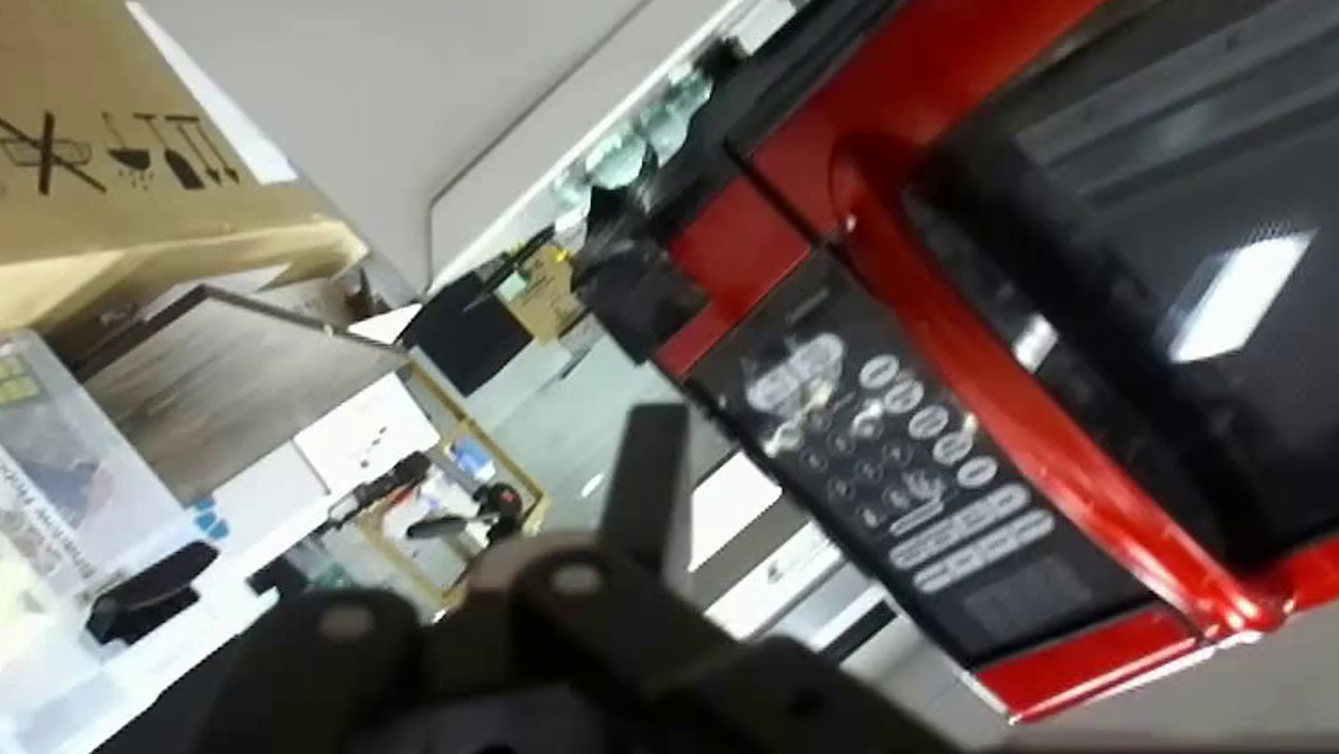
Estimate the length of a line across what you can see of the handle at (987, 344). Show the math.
Physical span ~ 20.7 cm
Opposite edges: (833, 157), (1225, 632)
Span in pixels = sqrt((1225 - 833)**2 + (632 - 157)**2) = 616 px
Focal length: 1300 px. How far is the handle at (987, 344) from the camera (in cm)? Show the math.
Depth = focal length * physical span / span in pixels = 1300 * 20.7 / 616 = 43.7 cm
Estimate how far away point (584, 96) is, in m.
0.372
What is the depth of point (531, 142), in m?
0.374
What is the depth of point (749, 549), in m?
4.740
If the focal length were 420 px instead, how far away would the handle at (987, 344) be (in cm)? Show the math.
Depth = focal length * physical span / span in pixels = 420 * 20.7 / 616 = 14.1 cm
